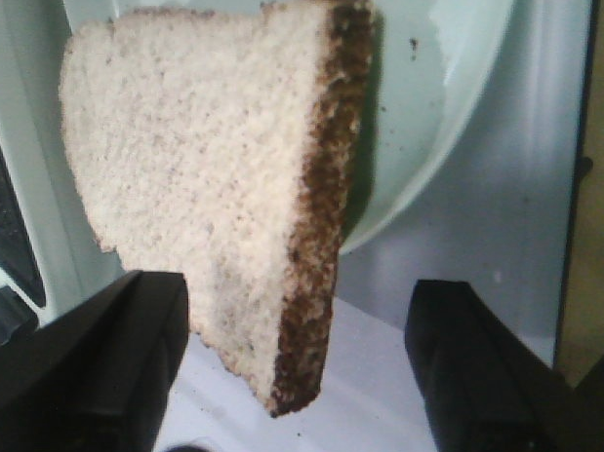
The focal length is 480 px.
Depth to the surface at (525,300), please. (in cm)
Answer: 12.4 cm
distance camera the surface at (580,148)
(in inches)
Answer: 4.2 in
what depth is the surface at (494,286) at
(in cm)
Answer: 12.8 cm
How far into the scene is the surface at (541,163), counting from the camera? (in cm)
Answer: 10.9 cm
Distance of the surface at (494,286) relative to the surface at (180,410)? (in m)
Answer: 0.253 m
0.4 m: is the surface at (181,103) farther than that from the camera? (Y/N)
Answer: N
